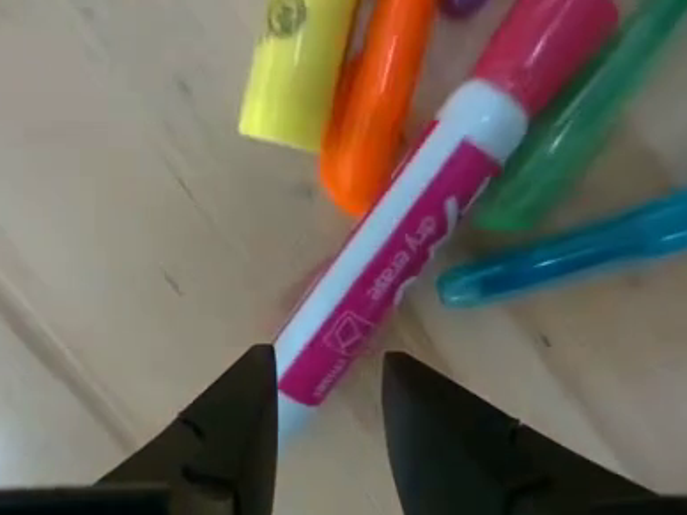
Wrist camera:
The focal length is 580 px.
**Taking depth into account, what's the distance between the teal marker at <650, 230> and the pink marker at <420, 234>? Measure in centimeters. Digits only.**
4.8

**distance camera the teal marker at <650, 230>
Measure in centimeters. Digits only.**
12.5

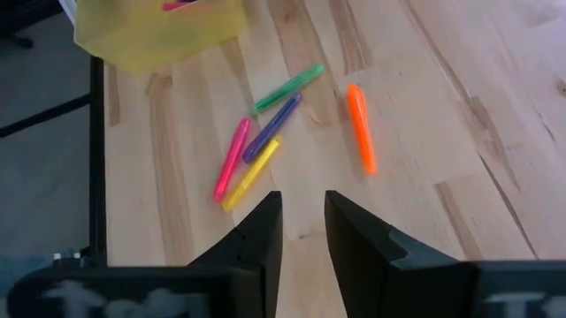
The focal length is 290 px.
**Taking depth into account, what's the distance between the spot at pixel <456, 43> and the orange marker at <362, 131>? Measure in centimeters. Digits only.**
12.7

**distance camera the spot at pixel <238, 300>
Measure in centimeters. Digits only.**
4.0

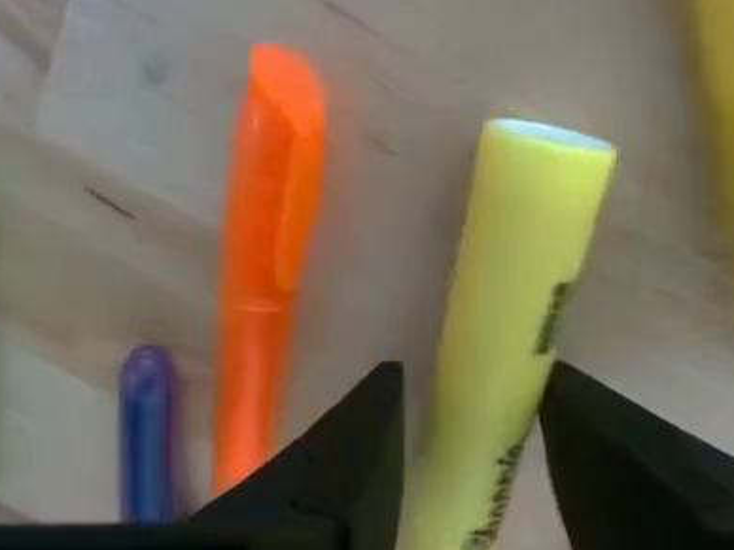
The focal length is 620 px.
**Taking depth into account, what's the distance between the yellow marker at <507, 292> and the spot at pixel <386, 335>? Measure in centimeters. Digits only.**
2.9

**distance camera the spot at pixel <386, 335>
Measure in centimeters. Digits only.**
10.5

